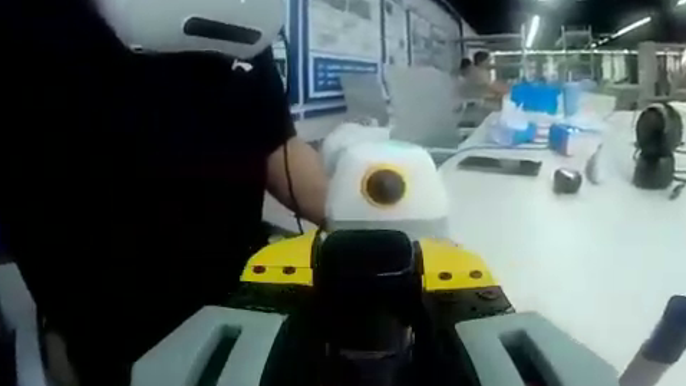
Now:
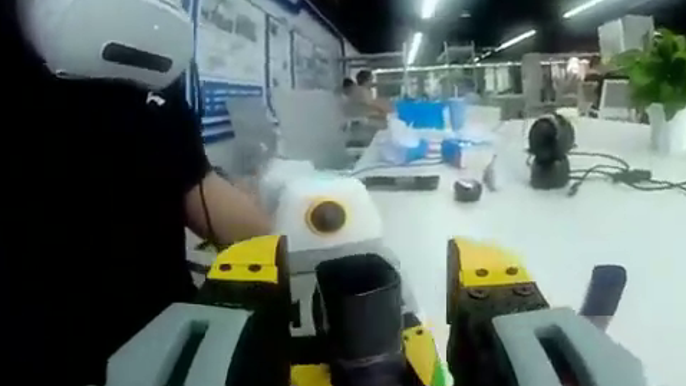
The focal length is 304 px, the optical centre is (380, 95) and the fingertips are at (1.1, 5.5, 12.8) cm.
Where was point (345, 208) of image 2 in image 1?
[405, 178]
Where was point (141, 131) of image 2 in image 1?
[225, 102]
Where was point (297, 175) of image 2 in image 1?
[363, 140]
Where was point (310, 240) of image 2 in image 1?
[366, 210]
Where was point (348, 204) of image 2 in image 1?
[409, 174]
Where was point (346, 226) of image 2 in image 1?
[406, 198]
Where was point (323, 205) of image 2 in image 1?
[381, 173]
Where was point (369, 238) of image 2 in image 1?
[434, 216]
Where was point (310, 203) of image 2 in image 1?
[368, 169]
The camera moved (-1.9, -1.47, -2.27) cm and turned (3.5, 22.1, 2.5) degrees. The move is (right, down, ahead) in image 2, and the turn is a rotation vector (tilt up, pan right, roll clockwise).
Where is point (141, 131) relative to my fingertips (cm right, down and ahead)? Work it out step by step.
In image 1: (225, 102)
Lens distortion: too large to triangulate
Depth by eye ≈ 22.7 cm
Right of the camera ≈ -23.4 cm
Down from the camera ≈ 3.5 cm
From the fingertips = (right, down, depth) − fingertips = (-23.4, 3.5, 22.7) − (1.1, 5.5, 12.8) = (-24.5, -2.0, 9.9) cm
If I closed now, would that point be between the fingertips? no
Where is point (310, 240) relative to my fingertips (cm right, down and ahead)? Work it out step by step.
In image 1: (366, 210)
Lens distortion: too large to triangulate
Depth by eye ≈ 17.4 cm
Right of the camera ≈ -4.5 cm
Down from the camera ≈ 9.2 cm
From the fingertips = (right, down, depth) − fingertips = (-4.5, 9.2, 17.4) − (1.1, 5.5, 12.8) = (-5.6, 3.7, 4.6) cm
If I closed now, would that point be between the fingertips? no
